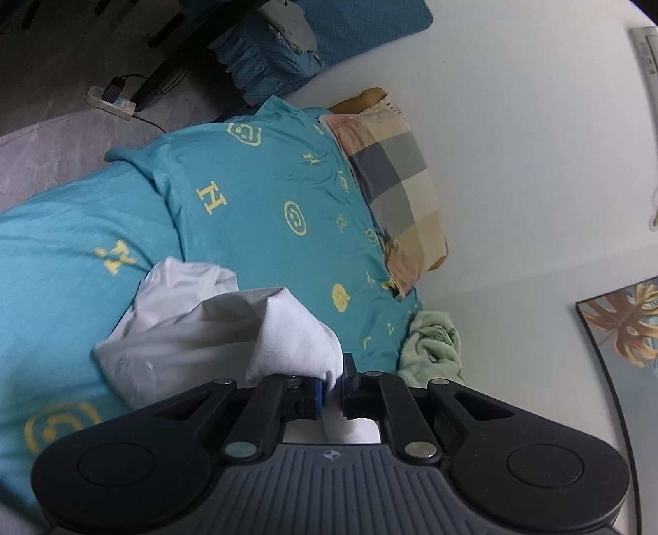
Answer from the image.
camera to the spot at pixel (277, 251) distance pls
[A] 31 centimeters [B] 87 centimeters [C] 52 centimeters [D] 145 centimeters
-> C
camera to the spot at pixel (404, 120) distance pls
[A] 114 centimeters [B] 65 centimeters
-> A
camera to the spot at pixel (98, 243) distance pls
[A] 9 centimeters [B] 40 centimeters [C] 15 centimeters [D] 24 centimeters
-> D
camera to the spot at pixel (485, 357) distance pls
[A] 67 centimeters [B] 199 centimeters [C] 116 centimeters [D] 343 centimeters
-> C
